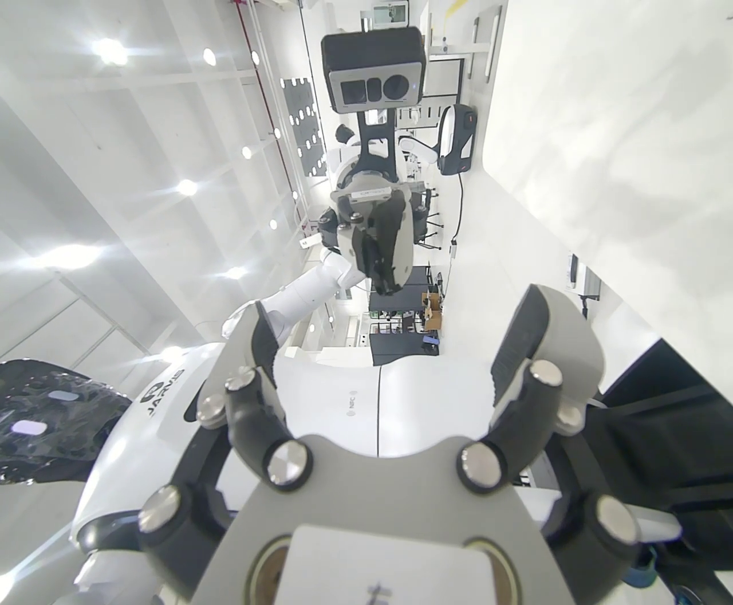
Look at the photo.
From where the picture was taken, the surface at [559, 142] is about 35 centimeters away.
The segment joining the surface at [103, 95] and the surface at [559, 142] has a length of 587 centimeters.
Relative to the camera, the surface at [110, 440] sits at a depth of 36 centimeters.
In camera coordinates, the surface at [119, 28] has a depth of 369 centimeters.
When the surface at [230, 137] and the surface at [133, 44] are compared by distance to the camera, the closer is the surface at [133, 44].
The Euclidean distance from the surface at [483, 264] to the surface at [119, 28] measures 615 centimeters.
